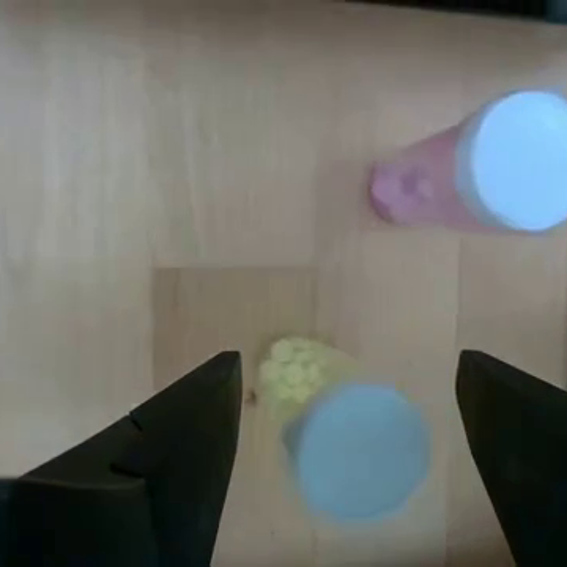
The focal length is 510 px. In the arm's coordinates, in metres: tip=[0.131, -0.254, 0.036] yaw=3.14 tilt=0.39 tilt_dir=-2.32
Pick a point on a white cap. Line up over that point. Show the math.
White cap: pixel (526, 148)
Spot straight below the gripper: (346, 377)
Offset right in the picture ≈ 0.028 m
Offset up in the picture ≈ 0.046 m
Picture right, in the arm's axes = (cos(yaw), sin(yaw)) = (cos(3.14), sin(3.14)) = (-1.000, 0.002)
Picture up, in the arm's axes = (-sin(yaw), cos(yaw)) = (-0.002, -1.000)
Move = offset right × picture right + offset up × picture up = 0.028 × (-1.000, 0.002) + 0.046 × (-0.002, -1.000) = (-0.028, -0.046) m
New position = tip + move = (0.131, -0.254) + (-0.028, -0.046) = (0.103, -0.300) m
Length of the move = √((-0.028)² + (-0.046)²) = 0.054 m
Already lined up (within 0.02 m)? 0.054 ≥ 0.02, so no
